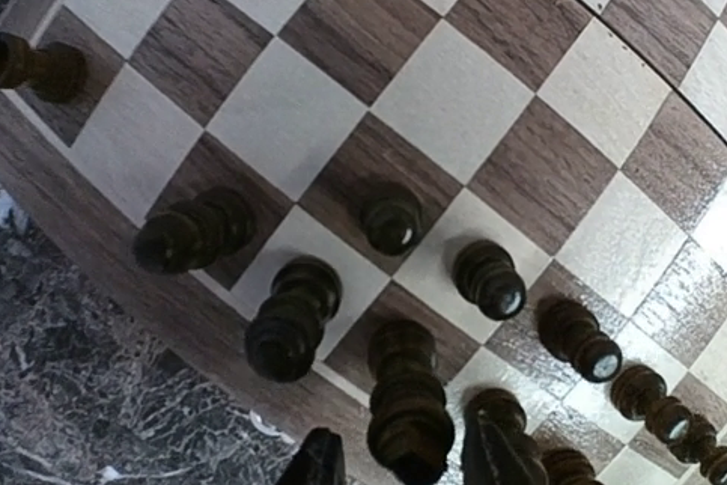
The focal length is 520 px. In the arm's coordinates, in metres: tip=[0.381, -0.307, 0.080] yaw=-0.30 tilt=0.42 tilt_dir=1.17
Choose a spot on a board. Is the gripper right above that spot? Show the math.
Board: at (514, 14)
Spot straight below the gripper: (404, 447)
Error right in the picture ≈ 0.031 m
Error up in the picture ≈ 0.095 m
Picture right, in the arm's axes = (cos(yaw), sin(yaw)) = (cos(-0.30), sin(-0.30)) = (0.955, -0.296)
Picture up, in the arm's axes = (-sin(yaw), cos(yaw)) = (0.296, 0.955)
Move = error right · picture right + error up · picture up = 0.031 · (0.955, -0.296) + 0.095 · (0.296, 0.955) = (0.058, 0.082) m
Target = tip + move = (0.381, -0.307) + (0.058, 0.082) = (0.439, -0.225) m
Distance to move = √(0.058² + 0.082²) = 0.100 m
Lined up (within 0.02 m)? 0.100 ≥ 0.02, so no
